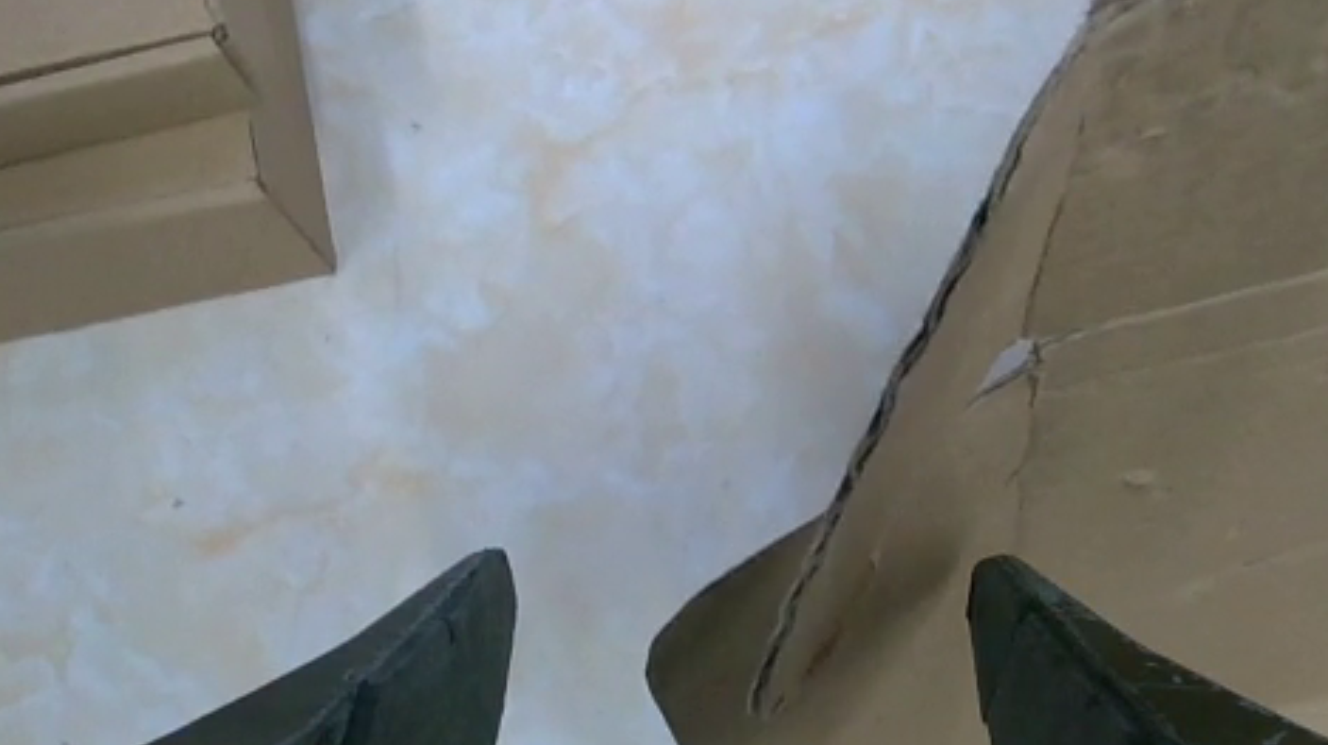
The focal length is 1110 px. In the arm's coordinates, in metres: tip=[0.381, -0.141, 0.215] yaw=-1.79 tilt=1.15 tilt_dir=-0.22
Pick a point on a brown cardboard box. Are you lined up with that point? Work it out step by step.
Brown cardboard box: pixel (69, 117)
Where the gripper would land if lowered straight down: (754, 685)
Offset right in the image ≈ -0.176 m
Offset up in the image ≈ 0.134 m
Image right, in the arm's axes = (cos(yaw), sin(yaw)) = (cos(-1.79), sin(-1.79)) = (-0.217, -0.976)
Image up, in the arm's axes = (-sin(yaw), cos(yaw)) = (0.976, -0.217)
Move = offset right × image right + offset up × image up = -0.176 × (-0.217, -0.976) + 0.134 × (0.976, -0.217) = (0.169, 0.143) m
Goal = tip + move = (0.381, -0.141) + (0.169, 0.143) = (0.550, 0.002) m
Distance to move = √(0.169² + 0.143²) = 0.221 m
Lined up (within 0.02 m)? 0.221 ≥ 0.02, so no
